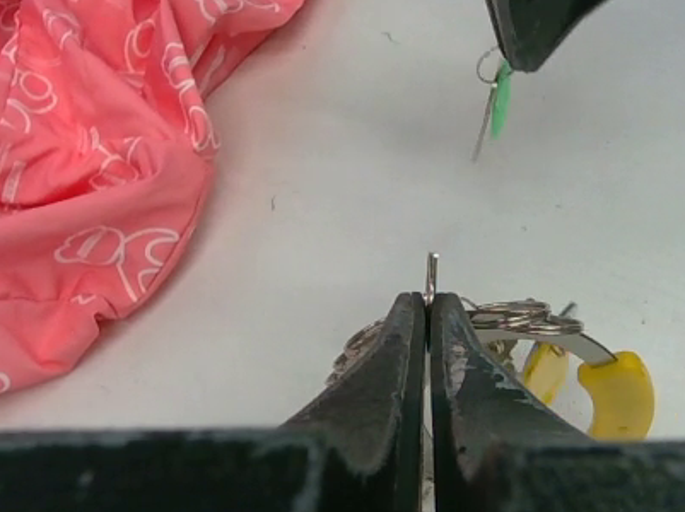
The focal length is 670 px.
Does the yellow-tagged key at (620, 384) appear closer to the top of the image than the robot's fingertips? No.
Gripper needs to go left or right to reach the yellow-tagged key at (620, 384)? I'd say right.
